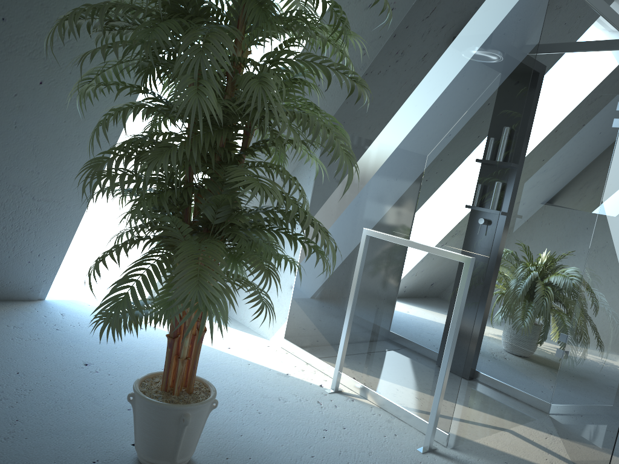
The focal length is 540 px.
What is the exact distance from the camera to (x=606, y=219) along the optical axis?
2.77 metres

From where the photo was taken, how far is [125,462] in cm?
181

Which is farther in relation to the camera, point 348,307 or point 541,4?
point 348,307

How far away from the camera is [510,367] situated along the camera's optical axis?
324 centimetres

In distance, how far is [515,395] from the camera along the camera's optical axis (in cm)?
320

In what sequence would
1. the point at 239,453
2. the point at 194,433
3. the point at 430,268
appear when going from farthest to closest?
the point at 430,268 > the point at 239,453 > the point at 194,433

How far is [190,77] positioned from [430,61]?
5.20ft

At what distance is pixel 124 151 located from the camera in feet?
5.23

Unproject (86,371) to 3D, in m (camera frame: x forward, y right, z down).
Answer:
(2.44, -1.01, 0.64)

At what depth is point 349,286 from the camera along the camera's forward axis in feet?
9.55

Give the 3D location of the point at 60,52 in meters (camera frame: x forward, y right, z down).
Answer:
(2.18, -1.02, -0.73)

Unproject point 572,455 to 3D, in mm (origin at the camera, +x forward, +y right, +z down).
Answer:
(2489, 1222, 1040)

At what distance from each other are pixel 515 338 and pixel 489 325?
185mm

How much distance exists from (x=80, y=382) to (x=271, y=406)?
84 centimetres

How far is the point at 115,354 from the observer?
2695mm

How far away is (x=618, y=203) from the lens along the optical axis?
2628 millimetres

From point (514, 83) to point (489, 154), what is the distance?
12.3 inches

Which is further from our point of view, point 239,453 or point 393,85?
point 393,85

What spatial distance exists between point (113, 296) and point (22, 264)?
1817 millimetres

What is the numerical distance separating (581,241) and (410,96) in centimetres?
128

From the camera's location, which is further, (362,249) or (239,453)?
(362,249)

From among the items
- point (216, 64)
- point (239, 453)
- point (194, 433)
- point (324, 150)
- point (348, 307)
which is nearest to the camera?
point (216, 64)

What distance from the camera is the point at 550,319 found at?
10.1 feet
